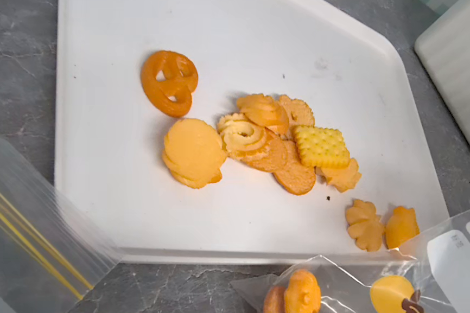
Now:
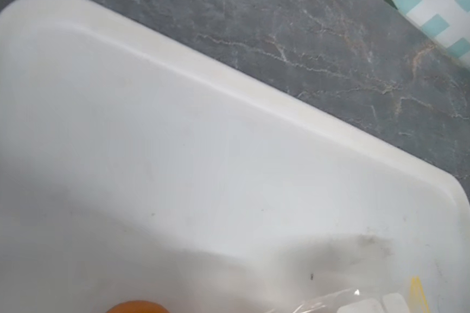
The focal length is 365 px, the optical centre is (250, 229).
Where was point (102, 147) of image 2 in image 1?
out of view
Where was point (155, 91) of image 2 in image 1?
out of view
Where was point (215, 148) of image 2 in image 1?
out of view
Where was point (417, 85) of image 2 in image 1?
out of view
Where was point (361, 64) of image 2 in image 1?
out of view
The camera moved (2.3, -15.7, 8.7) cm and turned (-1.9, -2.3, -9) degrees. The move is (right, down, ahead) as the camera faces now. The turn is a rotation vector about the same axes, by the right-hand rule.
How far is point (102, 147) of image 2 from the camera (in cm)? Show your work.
Same point in image 1: out of view, so can't triangulate
Estimated depth ≈ 16.8 cm
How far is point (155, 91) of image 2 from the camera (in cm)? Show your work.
Same point in image 1: out of view, so can't triangulate
Estimated depth ≈ 18.9 cm
